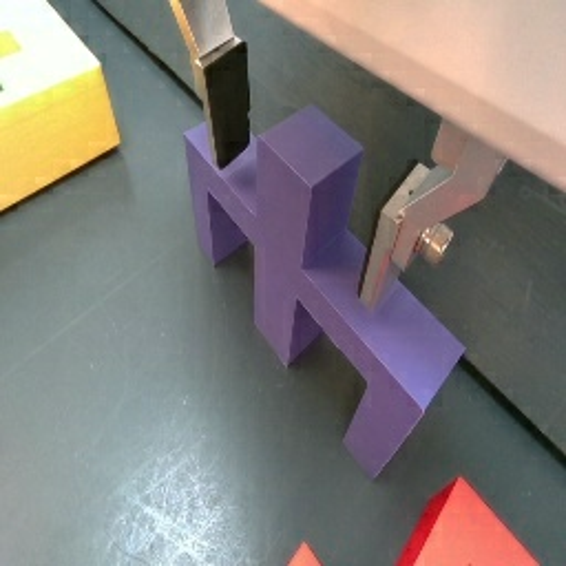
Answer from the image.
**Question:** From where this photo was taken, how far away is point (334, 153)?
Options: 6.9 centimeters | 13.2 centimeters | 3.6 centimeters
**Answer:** 13.2 centimeters

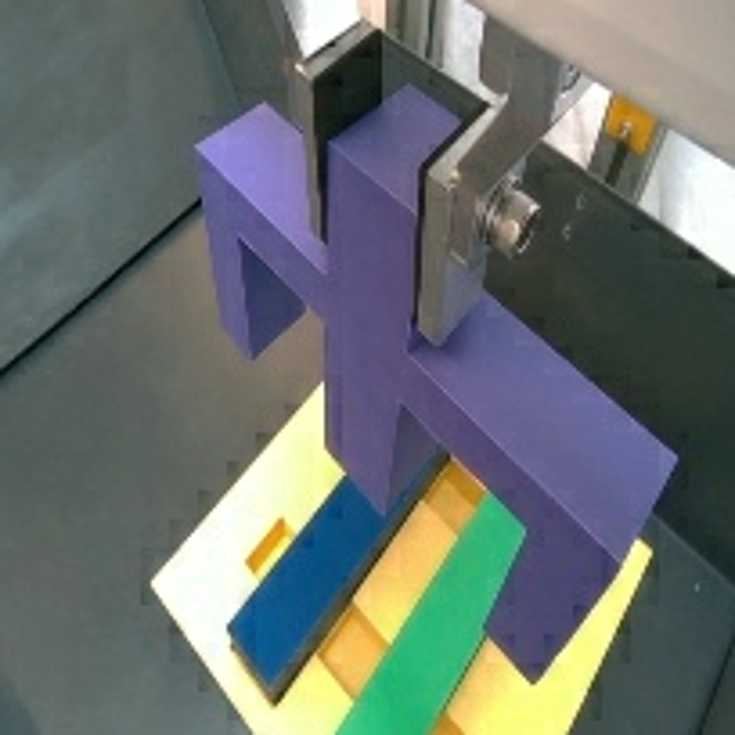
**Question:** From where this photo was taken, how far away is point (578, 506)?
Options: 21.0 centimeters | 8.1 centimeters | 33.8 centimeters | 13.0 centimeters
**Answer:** 13.0 centimeters

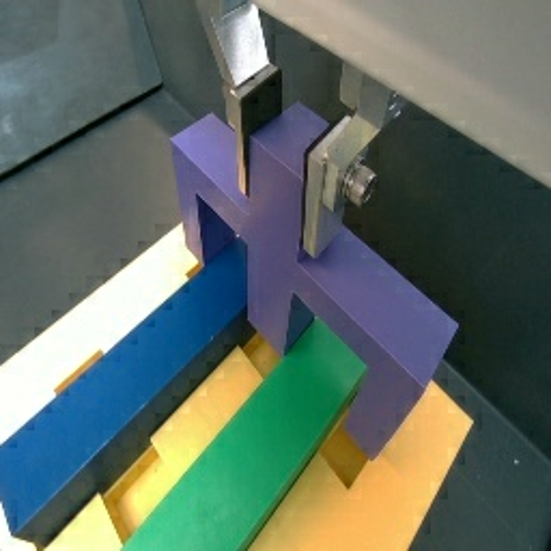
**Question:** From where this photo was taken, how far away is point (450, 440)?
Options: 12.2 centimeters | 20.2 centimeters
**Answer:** 20.2 centimeters

